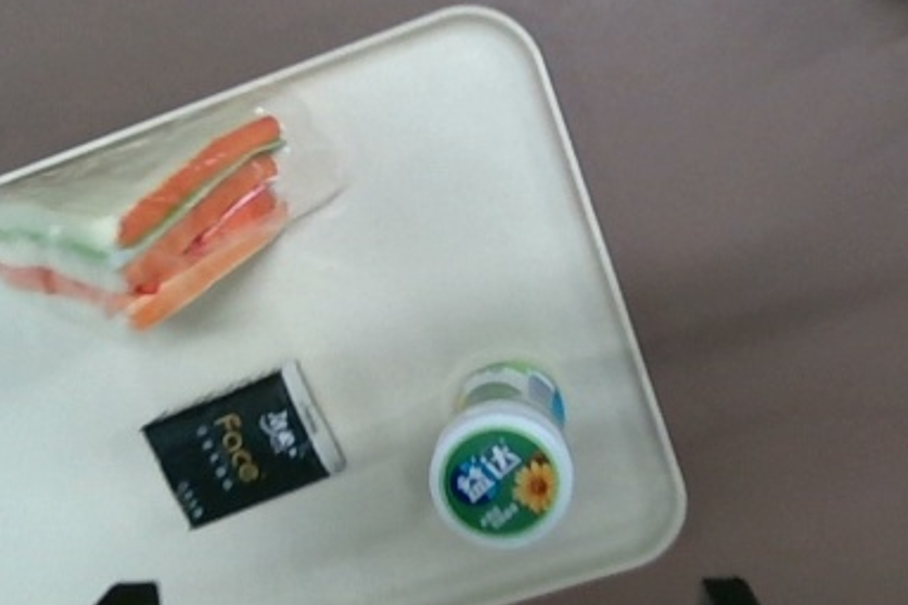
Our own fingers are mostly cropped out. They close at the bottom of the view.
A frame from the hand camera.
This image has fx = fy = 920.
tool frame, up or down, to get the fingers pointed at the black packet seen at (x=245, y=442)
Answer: Down
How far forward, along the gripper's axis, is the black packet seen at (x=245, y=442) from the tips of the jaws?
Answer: 24.3cm
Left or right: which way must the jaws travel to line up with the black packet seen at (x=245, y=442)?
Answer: Left
